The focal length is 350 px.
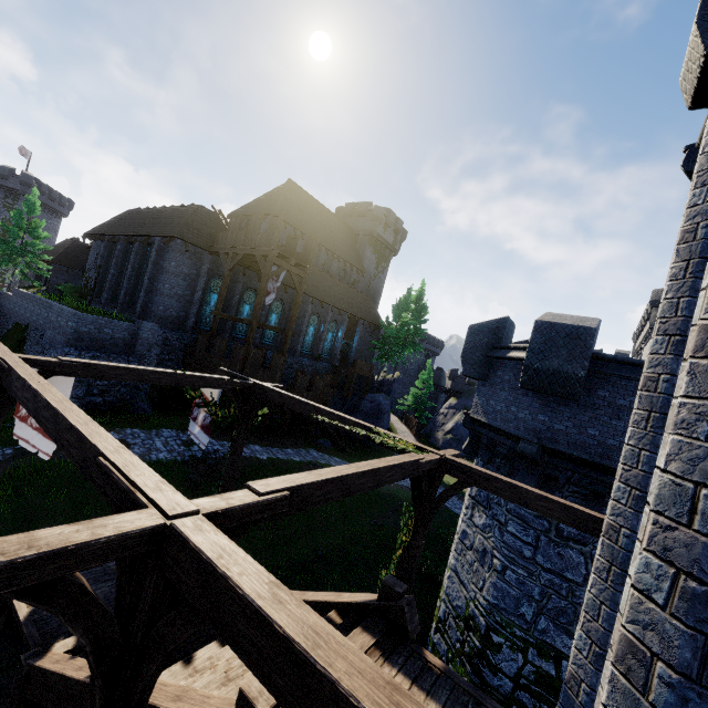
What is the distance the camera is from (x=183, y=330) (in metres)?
24.5

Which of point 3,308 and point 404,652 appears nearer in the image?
point 404,652

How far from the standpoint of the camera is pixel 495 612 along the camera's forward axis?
962cm

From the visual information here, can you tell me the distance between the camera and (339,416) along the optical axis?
8.92 m

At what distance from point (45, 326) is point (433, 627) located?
83.5 feet

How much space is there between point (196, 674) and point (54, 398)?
4466 millimetres

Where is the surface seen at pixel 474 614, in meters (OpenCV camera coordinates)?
(3.49, 7.57, 10.28)

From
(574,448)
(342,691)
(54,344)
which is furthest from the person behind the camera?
(54,344)

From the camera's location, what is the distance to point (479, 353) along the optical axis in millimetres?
12094

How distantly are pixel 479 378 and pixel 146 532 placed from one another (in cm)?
1108

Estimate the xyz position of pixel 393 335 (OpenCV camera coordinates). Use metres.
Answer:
(4.49, -2.09, 40.50)

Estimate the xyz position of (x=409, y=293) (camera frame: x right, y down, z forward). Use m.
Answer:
(6.64, -7.16, 42.06)

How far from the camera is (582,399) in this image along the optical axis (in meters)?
8.76

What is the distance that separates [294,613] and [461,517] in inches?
462

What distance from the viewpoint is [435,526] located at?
76.0ft

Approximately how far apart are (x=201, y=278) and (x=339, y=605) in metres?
22.9

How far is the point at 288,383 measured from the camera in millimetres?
32625

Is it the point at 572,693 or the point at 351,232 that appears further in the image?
the point at 351,232

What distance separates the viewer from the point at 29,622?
7188 millimetres

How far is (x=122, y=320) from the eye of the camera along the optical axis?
22.4 meters

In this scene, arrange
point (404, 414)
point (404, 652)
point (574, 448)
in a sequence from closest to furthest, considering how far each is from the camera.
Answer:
point (404, 652)
point (574, 448)
point (404, 414)

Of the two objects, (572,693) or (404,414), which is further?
(404,414)

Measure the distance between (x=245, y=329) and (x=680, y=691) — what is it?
2914 cm
